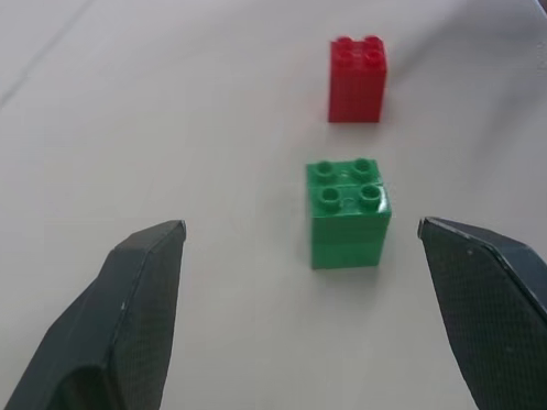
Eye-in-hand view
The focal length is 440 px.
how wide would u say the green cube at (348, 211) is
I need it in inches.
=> Around 1.3 in across.
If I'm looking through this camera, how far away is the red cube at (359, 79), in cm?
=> About 23.4 cm.
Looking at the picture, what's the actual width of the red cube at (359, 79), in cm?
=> About 3.0 cm across.
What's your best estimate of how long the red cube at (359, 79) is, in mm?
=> About 46 mm.
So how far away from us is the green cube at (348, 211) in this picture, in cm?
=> 17.0 cm.
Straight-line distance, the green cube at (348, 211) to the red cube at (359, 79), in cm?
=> That's roughly 9.7 cm.
